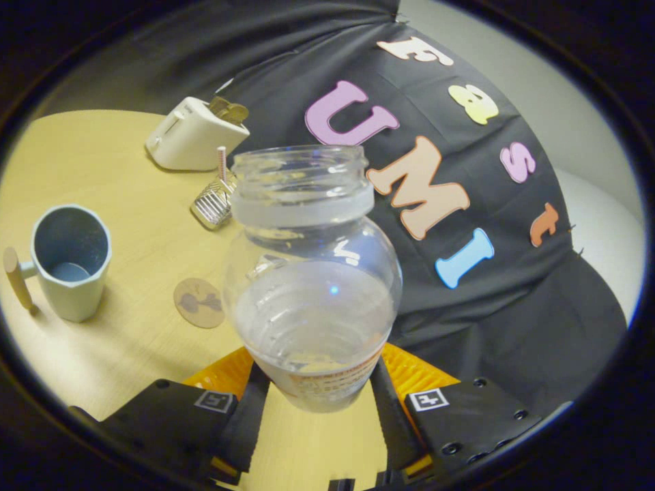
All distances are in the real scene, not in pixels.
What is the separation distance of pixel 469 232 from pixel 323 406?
914 mm

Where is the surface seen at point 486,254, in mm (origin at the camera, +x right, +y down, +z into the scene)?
(683, 34, 789)

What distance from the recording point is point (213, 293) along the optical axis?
0.287m

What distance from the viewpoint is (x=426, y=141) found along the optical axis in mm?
709

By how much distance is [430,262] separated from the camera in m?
0.829

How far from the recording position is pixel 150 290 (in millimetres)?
202

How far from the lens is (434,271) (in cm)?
83.3

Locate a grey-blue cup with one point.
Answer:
(70, 262)

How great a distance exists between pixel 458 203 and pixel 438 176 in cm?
14.5

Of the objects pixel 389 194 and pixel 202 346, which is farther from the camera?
pixel 389 194

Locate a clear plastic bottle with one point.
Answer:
(312, 273)

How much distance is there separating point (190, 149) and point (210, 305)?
0.352 metres

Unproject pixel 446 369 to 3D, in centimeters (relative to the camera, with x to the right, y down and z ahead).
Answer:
(51.3, 60.1, 71.1)

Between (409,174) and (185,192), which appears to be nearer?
(185,192)

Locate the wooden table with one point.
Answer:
[108,157]

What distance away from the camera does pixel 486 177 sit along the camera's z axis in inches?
27.98

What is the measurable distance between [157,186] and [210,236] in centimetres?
16.5

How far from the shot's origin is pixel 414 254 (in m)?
0.832

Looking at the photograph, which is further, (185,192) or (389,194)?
(389,194)

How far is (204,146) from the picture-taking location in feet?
1.242

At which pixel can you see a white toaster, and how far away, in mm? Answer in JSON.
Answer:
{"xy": [193, 134], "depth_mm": 320}

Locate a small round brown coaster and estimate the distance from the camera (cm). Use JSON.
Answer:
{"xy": [199, 303], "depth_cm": 25.4}
